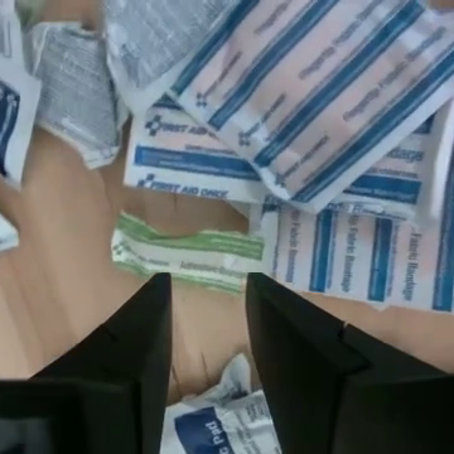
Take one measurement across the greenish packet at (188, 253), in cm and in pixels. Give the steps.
Actual size ≈ 5.2 cm
Edge pixels: (112, 241), (261, 266)
Apparent size = √((261 − 112)² + (266 − 241)²) = 151 px
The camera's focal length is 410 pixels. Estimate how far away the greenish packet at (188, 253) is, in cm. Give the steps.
Depth = focal length × actual size ÷ apparent size = 410 × 5.2 ÷ 151 = 14.1 cm
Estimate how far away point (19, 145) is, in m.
0.140
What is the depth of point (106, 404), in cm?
3.9
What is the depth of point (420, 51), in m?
0.097
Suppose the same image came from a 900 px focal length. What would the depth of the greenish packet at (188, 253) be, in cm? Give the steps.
Depth = focal length × actual size ÷ apparent size = 900 × 5.2 ÷ 151 = 31.0 cm
